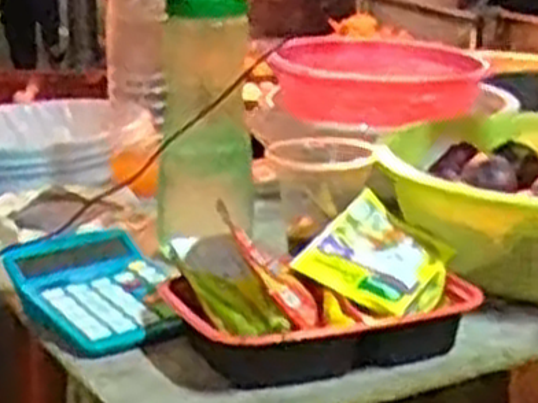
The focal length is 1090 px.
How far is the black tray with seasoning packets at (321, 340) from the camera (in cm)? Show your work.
Endpoints: (158, 294), (485, 298)
Real size ≈ 24.3 cm
Apparent size = √((485 - 158)² + (298 - 294)²) = 327 px
Depth = focal length · real size / apparent size = 1090 · 24.3 / 327 = 81.0 cm
